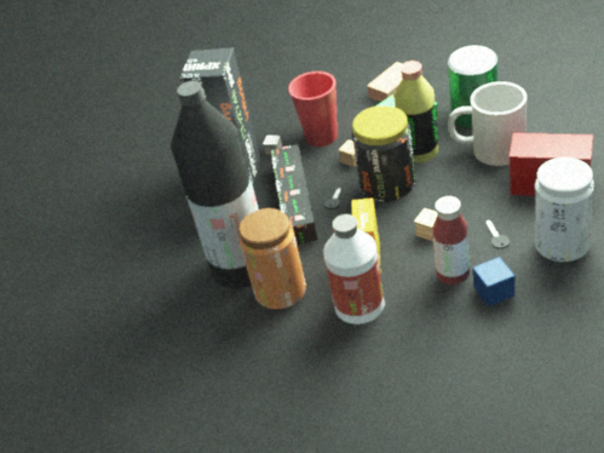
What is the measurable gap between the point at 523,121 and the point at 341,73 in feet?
1.313

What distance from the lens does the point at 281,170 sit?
1434 millimetres

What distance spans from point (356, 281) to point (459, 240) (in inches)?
5.70

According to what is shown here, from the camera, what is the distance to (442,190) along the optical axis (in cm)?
139.5

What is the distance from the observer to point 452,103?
148.4 cm

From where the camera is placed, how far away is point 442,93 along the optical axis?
157.2 cm

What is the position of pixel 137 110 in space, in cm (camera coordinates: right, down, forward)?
(-29.8, -21.0, 168.8)

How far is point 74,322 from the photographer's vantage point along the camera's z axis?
4.325ft

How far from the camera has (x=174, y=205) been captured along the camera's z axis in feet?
4.835

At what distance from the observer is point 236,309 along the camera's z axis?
1286 mm

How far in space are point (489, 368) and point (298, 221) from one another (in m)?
0.356

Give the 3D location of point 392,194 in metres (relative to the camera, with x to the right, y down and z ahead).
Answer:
(0.133, -0.047, 1.381)

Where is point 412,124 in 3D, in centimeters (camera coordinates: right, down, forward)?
(16.4, -15.2, 140.1)

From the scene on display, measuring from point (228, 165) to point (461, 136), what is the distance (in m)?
0.463

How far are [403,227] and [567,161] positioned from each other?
0.840 ft

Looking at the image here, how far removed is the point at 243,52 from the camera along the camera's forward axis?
69.79 inches

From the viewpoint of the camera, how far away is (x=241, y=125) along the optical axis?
1.419 metres
